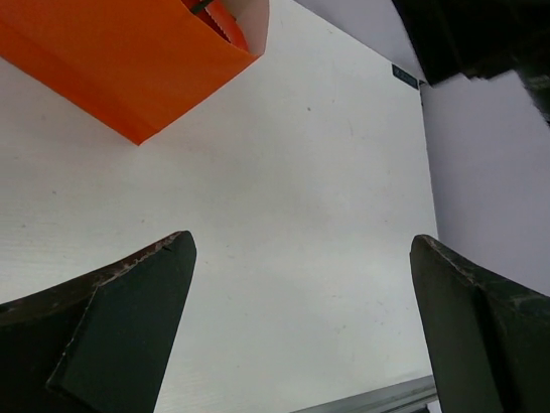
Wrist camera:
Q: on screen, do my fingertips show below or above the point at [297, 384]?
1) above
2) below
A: 1
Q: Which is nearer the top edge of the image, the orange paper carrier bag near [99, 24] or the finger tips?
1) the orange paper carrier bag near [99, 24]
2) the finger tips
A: 1
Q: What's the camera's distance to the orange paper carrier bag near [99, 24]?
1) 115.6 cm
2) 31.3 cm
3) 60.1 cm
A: 2
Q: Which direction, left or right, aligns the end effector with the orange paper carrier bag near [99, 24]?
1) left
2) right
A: 1
